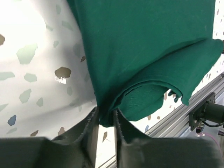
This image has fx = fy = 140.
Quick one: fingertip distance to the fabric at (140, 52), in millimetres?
The fingertips are 79 millimetres from the fabric at (140, 52).

